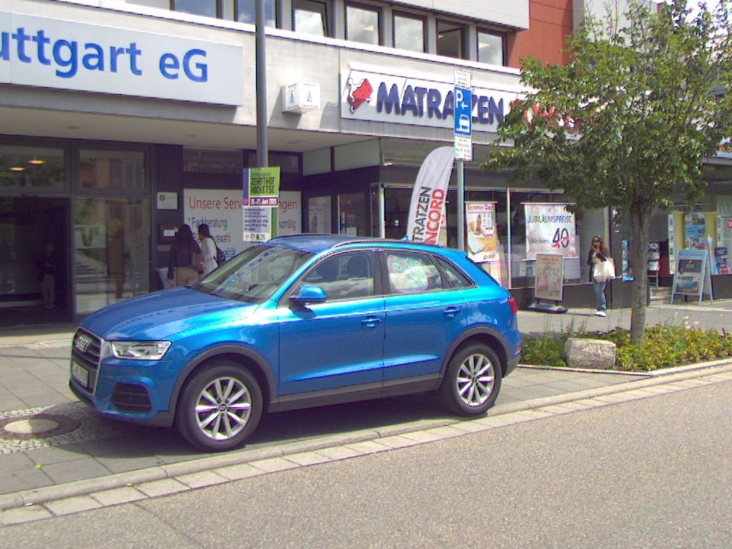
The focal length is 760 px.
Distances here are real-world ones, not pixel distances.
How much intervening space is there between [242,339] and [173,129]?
800 cm

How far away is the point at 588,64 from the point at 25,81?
8.32 m

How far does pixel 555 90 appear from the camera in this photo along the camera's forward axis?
38.4 ft

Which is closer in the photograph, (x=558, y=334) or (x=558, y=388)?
(x=558, y=388)

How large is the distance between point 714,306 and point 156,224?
1206 cm

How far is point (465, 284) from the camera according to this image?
7221mm

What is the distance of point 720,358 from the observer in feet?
34.7

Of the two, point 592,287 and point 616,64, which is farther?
point 592,287

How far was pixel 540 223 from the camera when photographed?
56.0 feet

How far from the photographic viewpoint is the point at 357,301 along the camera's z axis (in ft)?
21.4

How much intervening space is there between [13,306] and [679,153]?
1237 cm

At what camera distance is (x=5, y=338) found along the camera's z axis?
956 cm

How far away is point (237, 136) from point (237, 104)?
2410mm

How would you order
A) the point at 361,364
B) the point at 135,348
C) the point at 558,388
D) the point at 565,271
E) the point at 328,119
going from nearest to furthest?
the point at 135,348
the point at 361,364
the point at 558,388
the point at 328,119
the point at 565,271

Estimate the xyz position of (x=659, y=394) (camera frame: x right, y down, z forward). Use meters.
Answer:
(3.02, 1.18, 8.35)

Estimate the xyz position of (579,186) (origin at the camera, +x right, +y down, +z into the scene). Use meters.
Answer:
(3.22, -1.30, 11.97)

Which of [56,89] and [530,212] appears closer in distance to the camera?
[56,89]

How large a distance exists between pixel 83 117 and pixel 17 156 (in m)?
4.64

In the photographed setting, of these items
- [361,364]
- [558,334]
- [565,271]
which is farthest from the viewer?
[565,271]

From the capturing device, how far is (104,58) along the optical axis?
1016 centimetres

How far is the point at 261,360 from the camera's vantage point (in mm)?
6050

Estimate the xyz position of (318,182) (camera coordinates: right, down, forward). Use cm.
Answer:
(-100, -178, 1519)

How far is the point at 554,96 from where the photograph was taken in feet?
36.2
